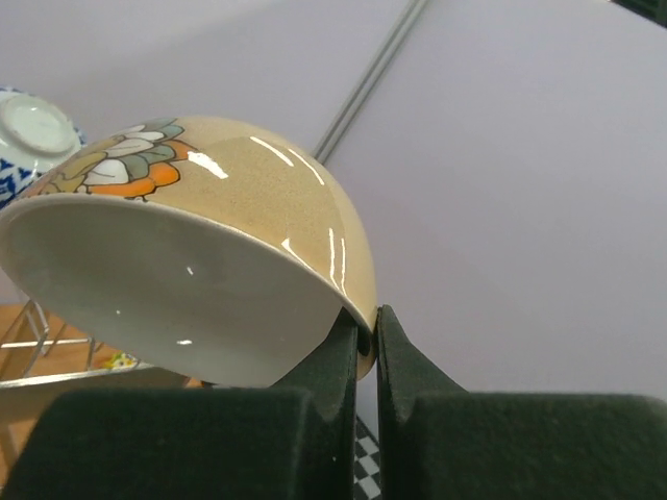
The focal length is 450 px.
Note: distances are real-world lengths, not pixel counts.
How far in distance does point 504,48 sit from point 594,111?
0.21 metres

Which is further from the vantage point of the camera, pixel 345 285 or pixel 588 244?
pixel 588 244

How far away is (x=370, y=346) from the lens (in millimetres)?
102

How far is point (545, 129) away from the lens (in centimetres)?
78.1

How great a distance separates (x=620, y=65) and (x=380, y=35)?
453 millimetres

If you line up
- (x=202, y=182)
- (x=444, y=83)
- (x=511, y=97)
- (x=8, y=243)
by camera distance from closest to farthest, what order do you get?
(x=202, y=182) < (x=8, y=243) < (x=511, y=97) < (x=444, y=83)

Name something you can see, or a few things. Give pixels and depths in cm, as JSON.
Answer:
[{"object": "bowl", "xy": [192, 261], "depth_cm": 19.3}]

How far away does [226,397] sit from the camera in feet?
0.12

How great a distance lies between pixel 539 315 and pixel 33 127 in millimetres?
757

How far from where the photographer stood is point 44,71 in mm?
565

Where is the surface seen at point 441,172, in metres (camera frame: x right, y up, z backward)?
(0.216, 0.154, -0.885)

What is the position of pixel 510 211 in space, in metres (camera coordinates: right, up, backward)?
(0.328, 0.070, -0.812)

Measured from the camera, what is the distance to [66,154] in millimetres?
366

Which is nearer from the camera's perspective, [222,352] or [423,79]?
[222,352]

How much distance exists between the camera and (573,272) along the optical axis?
0.75 metres

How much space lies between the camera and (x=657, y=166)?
68.6 cm

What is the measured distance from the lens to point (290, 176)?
12.3 centimetres

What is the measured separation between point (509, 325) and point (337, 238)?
0.77 meters
